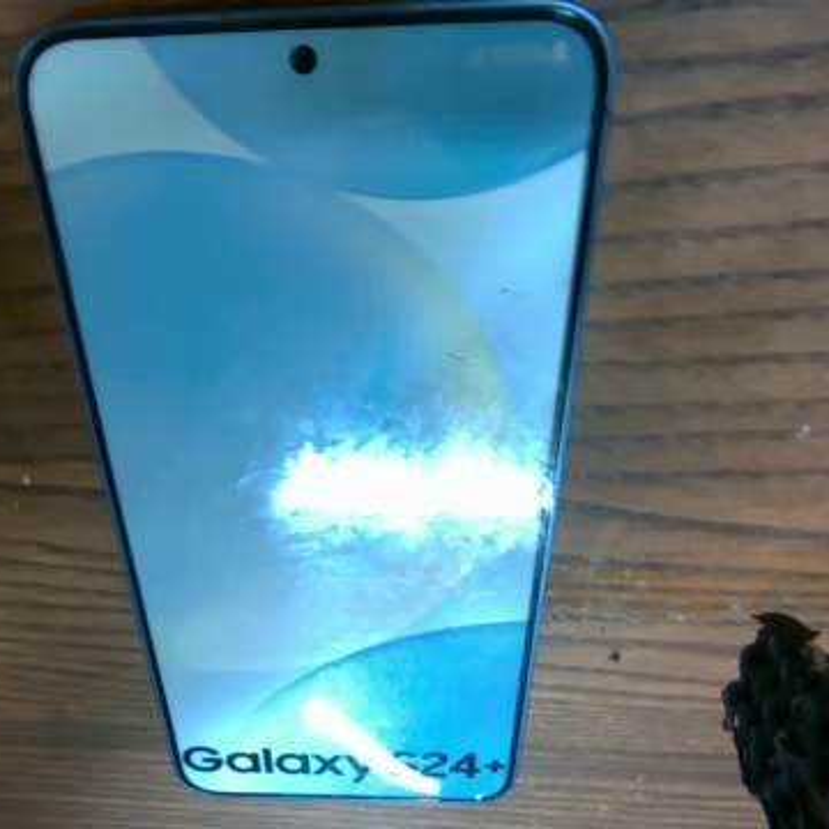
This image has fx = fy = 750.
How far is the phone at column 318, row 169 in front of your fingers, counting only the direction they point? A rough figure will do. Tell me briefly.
Close to 3 centimetres.
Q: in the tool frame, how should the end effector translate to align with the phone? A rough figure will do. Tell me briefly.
Shift it 0 centimetres to the left and 6 centimetres up.
